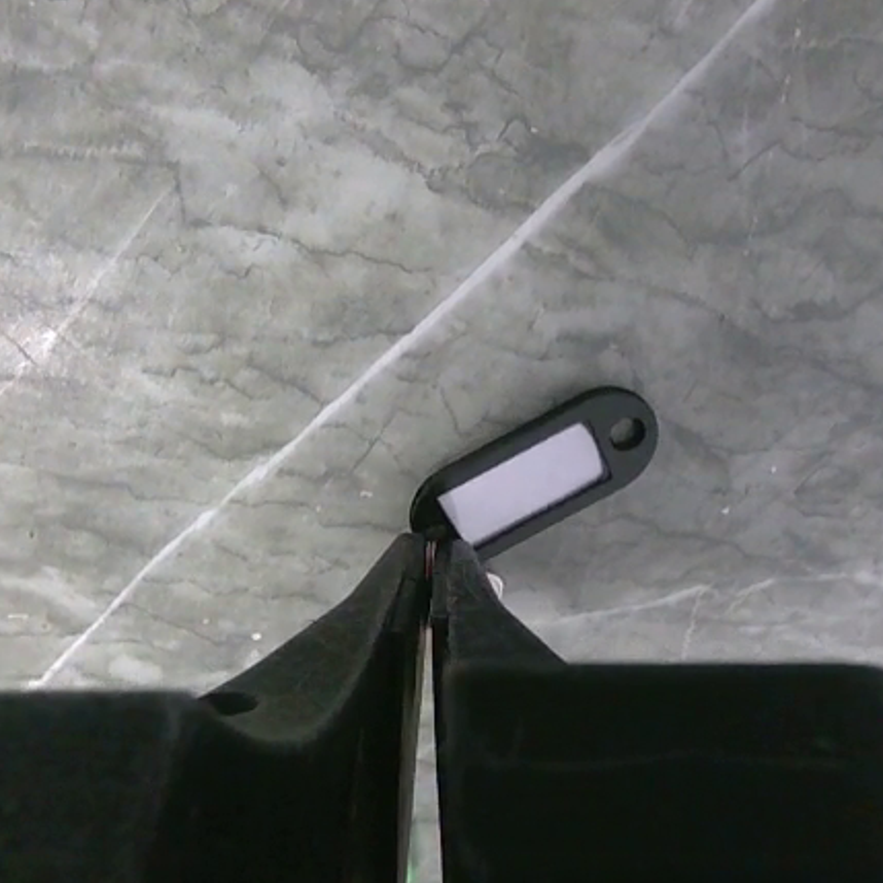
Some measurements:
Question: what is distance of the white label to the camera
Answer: about 5.9 inches

